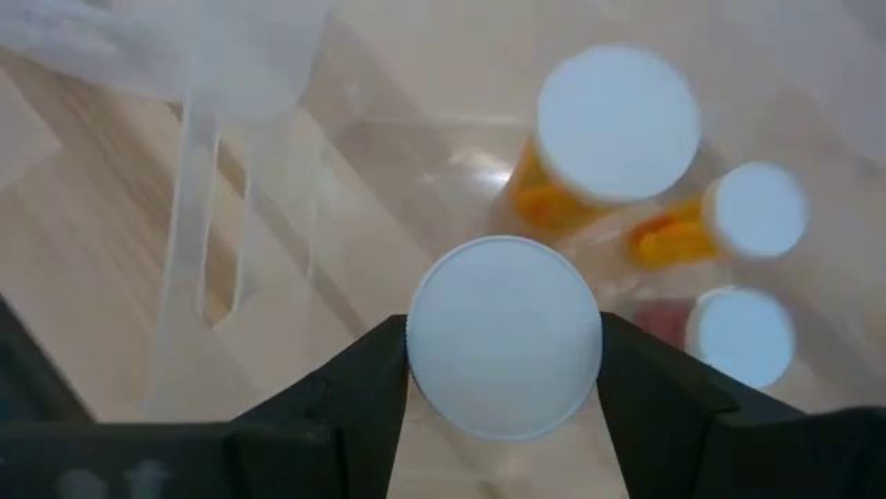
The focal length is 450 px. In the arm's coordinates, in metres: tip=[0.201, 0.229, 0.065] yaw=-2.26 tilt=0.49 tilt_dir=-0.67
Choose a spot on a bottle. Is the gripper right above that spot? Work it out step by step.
Bottle: at (504, 337)
Where the gripper would land: (489, 328)
Offset right in the picture ≈ 0.001 m
Offset up in the picture ≈ -0.002 m
Picture right, in the arm's axes = (cos(yaw), sin(yaw)) = (cos(-2.26), sin(-2.26)) = (-0.636, -0.772)
Picture up, in the arm's axes = (-sin(yaw), cos(yaw)) = (0.772, -0.636)
Move = offset right × picture right + offset up × picture up = 0.001 × (-0.636, -0.772) + (-0.002) × (0.772, -0.636) = (-0.002, 0.001) m
New position = tip + move = (0.201, 0.229) + (-0.002, 0.001) = (0.199, 0.230) m
Distance to move = √((-0.002)² + 0.001²) = 0.002 m
Lined up (within 0.02 m)? 0.002 < 0.02, so yes
